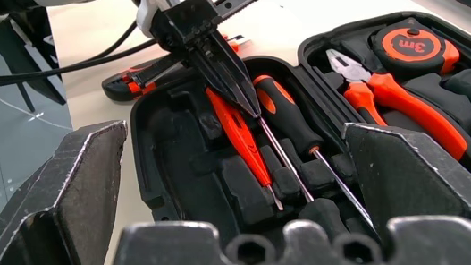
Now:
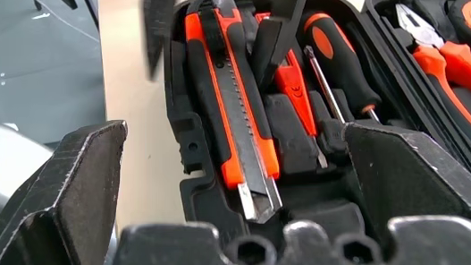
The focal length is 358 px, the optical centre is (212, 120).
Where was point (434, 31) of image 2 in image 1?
[362, 67]
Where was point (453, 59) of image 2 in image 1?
[379, 89]
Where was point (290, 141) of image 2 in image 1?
[247, 196]
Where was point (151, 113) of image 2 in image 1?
[130, 197]
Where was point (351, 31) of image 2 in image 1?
[291, 84]
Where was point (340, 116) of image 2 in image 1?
[288, 164]
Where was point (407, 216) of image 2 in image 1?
on the gripper
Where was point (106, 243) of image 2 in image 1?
on the gripper
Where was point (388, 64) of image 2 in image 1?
[323, 108]
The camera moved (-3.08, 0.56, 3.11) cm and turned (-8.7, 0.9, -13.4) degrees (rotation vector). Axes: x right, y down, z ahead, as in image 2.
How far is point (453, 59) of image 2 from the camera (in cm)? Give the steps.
In image 1: (379, 89)
Lens distortion: small
Corrected for the turn = (379, 89) rotated by (8.7, -0.9, 13.4) degrees = (384, 74)
Disparity in x = 384 − 453 = -69 px
Pixels from centre = 384 − 212 = 172 px
Depth = (focal length × move right − pixels from centre × move ahead) / disparity = (358 × (-3.08) − 172 × 3.11) / (-69) = (-1102.64 − 534.92) / (-69) = -1637.56 / (-69) = 23.7 cm
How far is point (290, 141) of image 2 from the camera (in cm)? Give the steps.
In image 1: (247, 196)
Lens distortion: small
Corrected for the turn = (247, 196) rotated by (8.7, -0.9, 13.4) degrees = (229, 146)
Disparity in x = 229 − 290 = -61 px
Pixels from centre = 229 − 212 = 17 px
Depth = (focal length × move right − pixels from centre × move ahead) / disparity = (358 × (-3.08) − 17 × 3.11) / (-61) = (-1102.64 − 52.87) / (-61) = -1155.51 / (-61) = 18.9 cm
